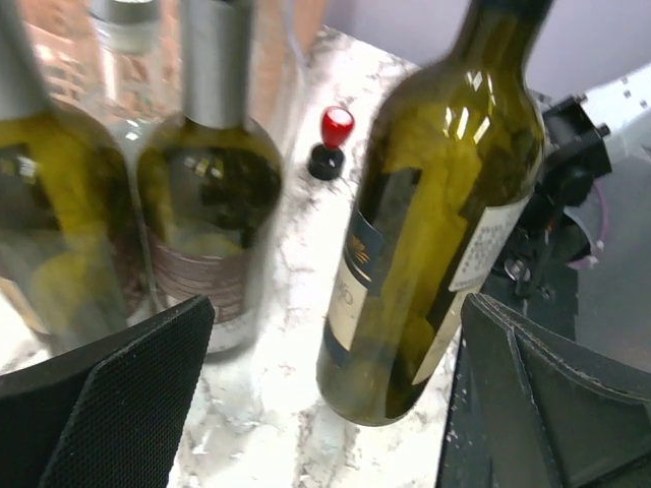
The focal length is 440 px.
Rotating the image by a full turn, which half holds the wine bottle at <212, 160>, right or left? left
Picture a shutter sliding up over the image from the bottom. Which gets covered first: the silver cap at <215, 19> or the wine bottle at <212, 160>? the wine bottle
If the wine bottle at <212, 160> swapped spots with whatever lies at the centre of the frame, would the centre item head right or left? left
